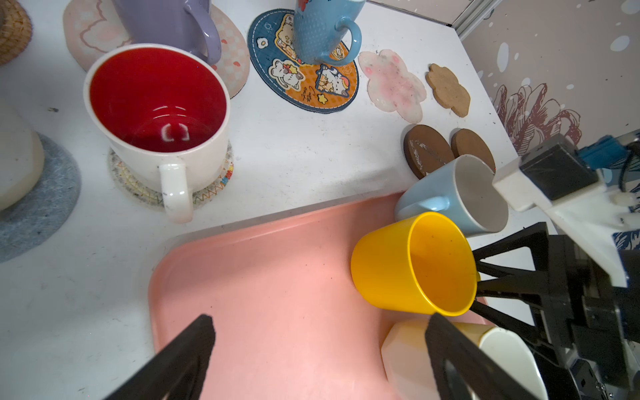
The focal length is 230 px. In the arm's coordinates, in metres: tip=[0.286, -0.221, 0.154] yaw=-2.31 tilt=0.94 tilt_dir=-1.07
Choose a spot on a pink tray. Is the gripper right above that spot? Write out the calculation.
Pink tray: pixel (301, 334)
Where the gripper would land: (257, 308)
Offset right in the image ≈ 0.045 m
Offset up in the image ≈ -0.021 m
Image right, in the arm's axes = (cos(yaw), sin(yaw)) = (cos(-2.31), sin(-2.31)) = (-0.674, -0.739)
Image up, in the arm's axes = (-sin(yaw), cos(yaw)) = (0.739, -0.674)
Move = offset right × image right + offset up × image up = 0.045 × (-0.674, -0.739) + (-0.021) × (0.739, -0.674) = (-0.046, -0.019) m
New position = tip + move = (0.286, -0.221) + (-0.046, -0.019) = (0.240, -0.240) m
Distance to move = √((-0.046)² + (-0.019)²) = 0.050 m
Lined up (within 0.02 m)? 0.050 ≥ 0.02, so no
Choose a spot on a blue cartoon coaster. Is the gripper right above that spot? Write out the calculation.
Blue cartoon coaster: pixel (321, 88)
Where the gripper would land: (257, 308)
Offset right in the image ≈ 0.064 m
Offset up in the image ≈ 0.280 m
Image right, in the arm's axes = (cos(yaw), sin(yaw)) = (cos(-2.31), sin(-2.31)) = (-0.674, -0.739)
Image up, in the arm's axes = (-sin(yaw), cos(yaw)) = (0.739, -0.674)
Move = offset right × image right + offset up × image up = 0.064 × (-0.674, -0.739) + 0.280 × (0.739, -0.674) = (0.164, -0.236) m
New position = tip + move = (0.286, -0.221) + (0.164, -0.236) = (0.450, -0.457) m
Distance to move = √(0.164² + (-0.236)²) = 0.287 m
Lined up (within 0.02 m)? 0.287 ≥ 0.02, so no
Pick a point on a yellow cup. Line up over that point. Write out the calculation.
Yellow cup: pixel (396, 268)
Where the gripper would land: (257, 308)
Offset right in the image ≈ 0.105 m
Offset up in the image ≈ 0.032 m
Image right, in the arm's axes = (cos(yaw), sin(yaw)) = (cos(-2.31), sin(-2.31)) = (-0.674, -0.739)
Image up, in the arm's axes = (-sin(yaw), cos(yaw)) = (0.739, -0.674)
Move = offset right × image right + offset up × image up = 0.105 × (-0.674, -0.739) + 0.032 × (0.739, -0.674) = (-0.047, -0.099) m
New position = tip + move = (0.286, -0.221) + (-0.047, -0.099) = (0.239, -0.320) m
Distance to move = √((-0.047)² + (-0.099)²) = 0.110 m
Lined up before moving (within 0.02 m)? 0.110 ≥ 0.02, so no
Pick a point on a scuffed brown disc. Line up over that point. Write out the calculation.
Scuffed brown disc: pixel (427, 150)
Where the gripper would land: (257, 308)
Offset right in the image ≈ 0.257 m
Offset up in the image ≈ 0.222 m
Image right, in the arm's axes = (cos(yaw), sin(yaw)) = (cos(-2.31), sin(-2.31)) = (-0.674, -0.739)
Image up, in the arm's axes = (-sin(yaw), cos(yaw)) = (0.739, -0.674)
Move = offset right × image right + offset up × image up = 0.257 × (-0.674, -0.739) + 0.222 × (0.739, -0.674) = (-0.009, -0.340) m
New position = tip + move = (0.286, -0.221) + (-0.009, -0.340) = (0.277, -0.561) m
Distance to move = √((-0.009)² + (-0.340)²) = 0.340 m
Lined up before moving (within 0.02 m)? 0.340 ≥ 0.02, so no
